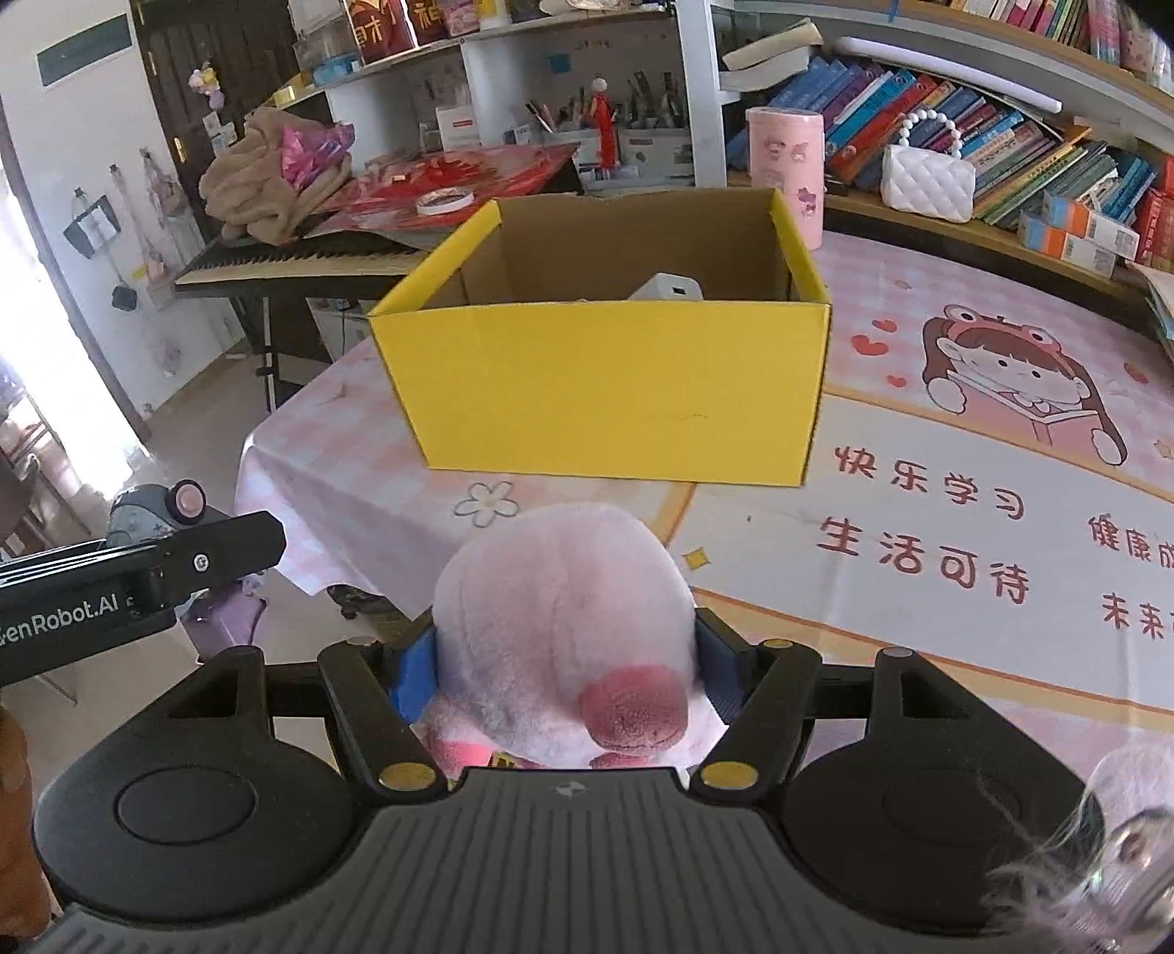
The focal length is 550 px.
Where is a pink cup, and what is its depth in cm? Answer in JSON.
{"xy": [784, 137], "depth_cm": 44.9}
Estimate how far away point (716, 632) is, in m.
0.11
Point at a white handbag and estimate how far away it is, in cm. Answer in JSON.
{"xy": [931, 183], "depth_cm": 47.9}
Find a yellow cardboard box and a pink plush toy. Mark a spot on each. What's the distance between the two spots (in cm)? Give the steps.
Yellow cardboard box: at (519, 359), depth ~ 27.6 cm
Pink plush toy: at (564, 614), depth ~ 11.0 cm
Gap across the image ~ 9.5 cm
Depth gap = 27.6 - 11.0 = 16.6 cm
Distance = sqrt(gap across the image**2 + depth gap**2) = sqrt(9.5**2 + 16.6**2) = 19.1 cm
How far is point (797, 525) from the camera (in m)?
0.28
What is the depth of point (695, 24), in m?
0.47
